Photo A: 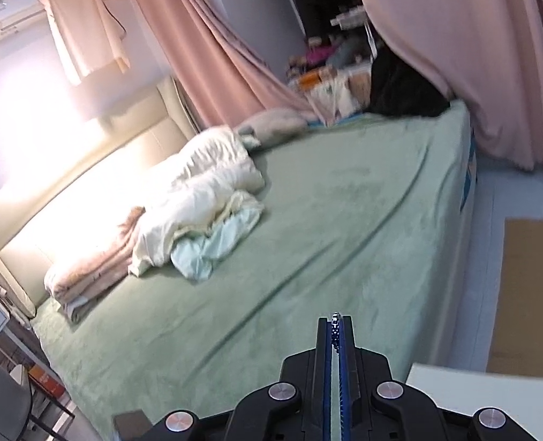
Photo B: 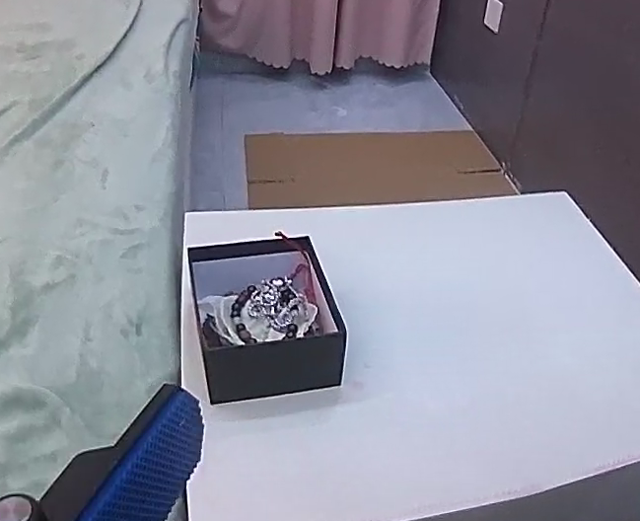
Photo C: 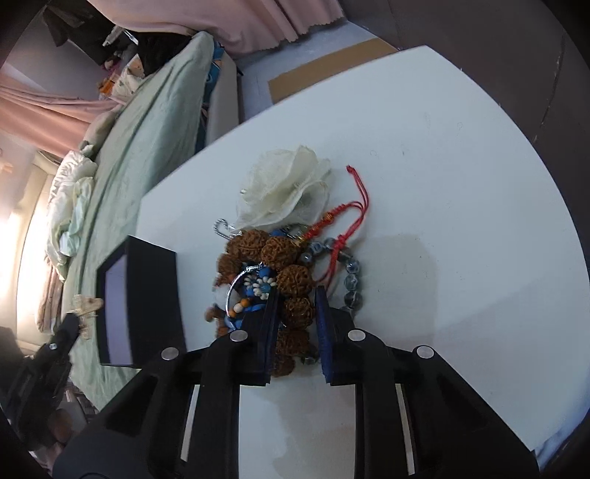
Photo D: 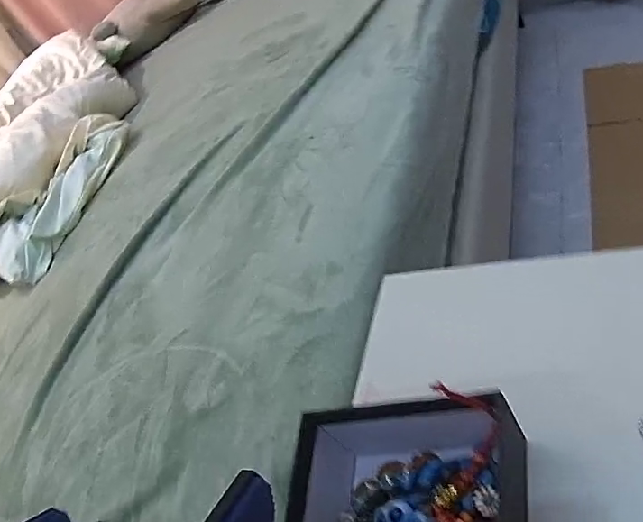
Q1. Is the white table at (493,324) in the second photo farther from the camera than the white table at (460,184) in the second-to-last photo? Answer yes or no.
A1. yes

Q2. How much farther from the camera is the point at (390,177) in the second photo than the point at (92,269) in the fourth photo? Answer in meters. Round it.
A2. 0.9 metres

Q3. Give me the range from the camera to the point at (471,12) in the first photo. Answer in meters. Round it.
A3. 1.0 metres

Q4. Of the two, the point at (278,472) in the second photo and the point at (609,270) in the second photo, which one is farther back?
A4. the point at (609,270) in the second photo

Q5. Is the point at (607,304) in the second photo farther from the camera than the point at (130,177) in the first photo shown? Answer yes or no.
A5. no

